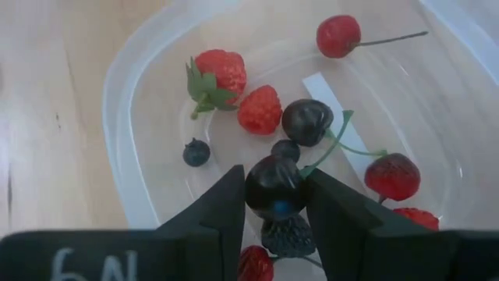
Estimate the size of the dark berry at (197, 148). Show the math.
Real size ≈ 1.5 cm
Endpoints: (192, 165), (201, 140)
Size in pixels = √((201 - 192)² + (165 - 140)²) = 27 px
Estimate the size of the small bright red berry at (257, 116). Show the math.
Real size ≈ 2.4 cm
Endpoints: (245, 129), (277, 96)
Size in pixels = √((277 - 245)² + (129 - 96)²) = 46 px
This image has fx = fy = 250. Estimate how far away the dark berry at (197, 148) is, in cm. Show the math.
Depth = focal length · real size / size in pixels = 250 · 1.5 / 27 = 13.9 cm
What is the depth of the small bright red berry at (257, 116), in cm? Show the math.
Depth = focal length · real size / size in pixels = 250 · 2.4 / 46 = 13.0 cm
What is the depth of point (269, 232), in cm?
12.0
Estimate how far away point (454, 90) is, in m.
0.144
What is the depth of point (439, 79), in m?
0.146
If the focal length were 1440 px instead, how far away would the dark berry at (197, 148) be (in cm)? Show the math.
Depth = focal length · real size / size in pixels = 1440 · 1.5 / 27 = 80.0 cm
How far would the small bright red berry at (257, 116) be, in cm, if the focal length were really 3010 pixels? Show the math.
Depth = focal length · real size / size in pixels = 3010 · 2.4 / 46 = 157.0 cm
